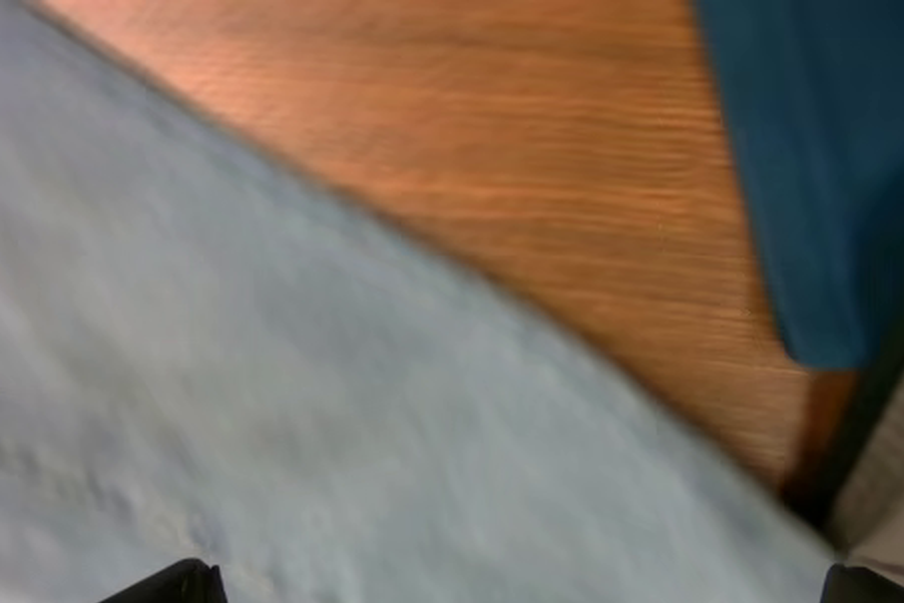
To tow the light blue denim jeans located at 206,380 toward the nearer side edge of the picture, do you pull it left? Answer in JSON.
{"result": "yes"}
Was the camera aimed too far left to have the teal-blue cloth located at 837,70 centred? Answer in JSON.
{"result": "yes"}
